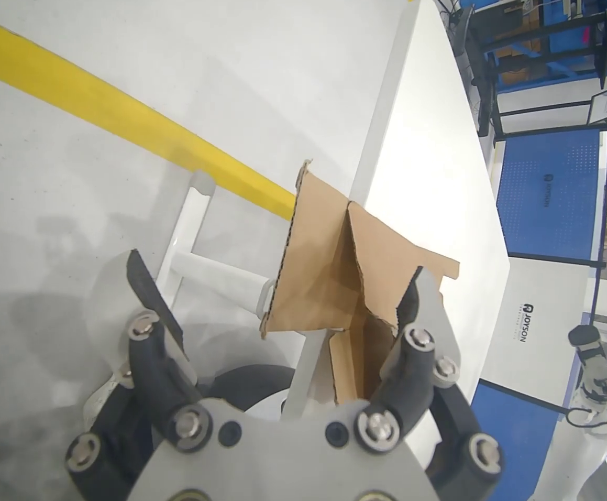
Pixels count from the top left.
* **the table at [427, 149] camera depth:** 230 mm.
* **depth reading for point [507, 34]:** 1807 mm.
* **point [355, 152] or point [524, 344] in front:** Point [355, 152].
